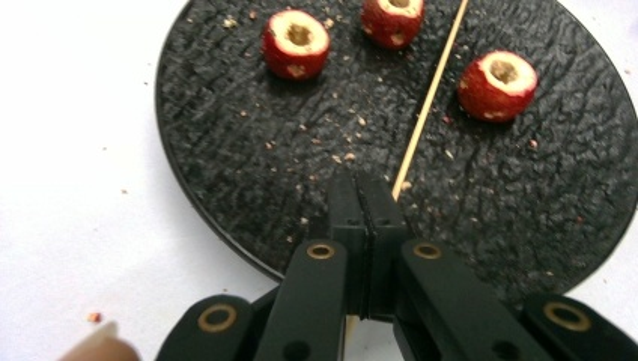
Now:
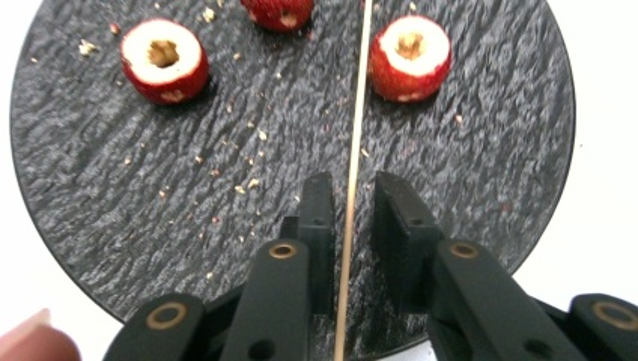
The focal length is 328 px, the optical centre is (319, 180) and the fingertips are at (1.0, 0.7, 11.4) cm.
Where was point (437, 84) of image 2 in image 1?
[520, 109]
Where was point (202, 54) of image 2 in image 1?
[328, 44]
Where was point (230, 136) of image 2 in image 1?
[333, 116]
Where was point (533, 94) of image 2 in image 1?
[602, 133]
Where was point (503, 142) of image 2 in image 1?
[575, 167]
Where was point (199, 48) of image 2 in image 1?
[327, 39]
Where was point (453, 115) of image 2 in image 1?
[528, 139]
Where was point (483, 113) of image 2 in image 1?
[556, 142]
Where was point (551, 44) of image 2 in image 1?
[618, 98]
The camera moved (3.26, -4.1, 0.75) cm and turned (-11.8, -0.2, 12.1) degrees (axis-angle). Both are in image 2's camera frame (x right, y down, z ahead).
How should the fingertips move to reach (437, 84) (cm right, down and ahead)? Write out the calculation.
Match in image 1: (520, 109)
Lens distortion: small
Without the rotation = (520, 109) rotated by (11.8, 0.2, -12.1) degrees = (510, -12)
Parallax in y = -12 - 84 = -96 px
Pixels from centre = -12 - 180 = -192 px
Depth = (focal length × move down - pixels from centre × move ahead) / parallax = (328 × (-4.1) - (-192) × 0.75) / (-96) = (-1344.8 - (-144)) / (-96) = -1200.8 / (-96) = 12.5 cm
Right of the camera = (x - centre x) × depth / focal length = (437 - 319) × 12.5 / 328 = 4.5 cm
Down from the camera = (y - centre y) × depth / focal length = (84 - 180) × 12.5 / 328 = -3.7 cm
From the fingertips = (right, down, depth) - fingertips = (4.5, -3.7, 12.5) - (1.0, 0.7, 11.4) = (3.5, -4.4, 1.1) cm
Between the fingers? no
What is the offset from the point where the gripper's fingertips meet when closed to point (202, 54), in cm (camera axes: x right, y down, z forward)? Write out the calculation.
Match in image 1: (328, 44)
Lens distortion: small
Without the rotation = (328, 44) rotated by (11.8, 0.2, -12.1) degrees = (290, -42)
Parallax in y = -42 - 54 = -96 px
Pixels from centre = -42 - 180 = -222 px
Depth = (focal length × move down - pixels from centre × move ahead) / parallax = (328 × (-4.1) - (-222) × 0.75) / (-96) = (-1344.8 - (-166.5)) / (-96) = -1178.3 / (-96) = 12.3 cm
Right of the camera = (x - centre x) × depth / focal length = (202 - 319) × 12.3 / 328 = -4.4 cm
Down from the camera = (y - centre y) × depth / focal length = (54 - 180) × 12.3 / 328 = -4.7 cm
From the fingertips = (right, down, depth) - fingertips = (-4.4, -4.7, 12.3) - (1.0, 0.7, 11.4) = (-5.4, -5.4, 0.9) cm
Between the fingers? no
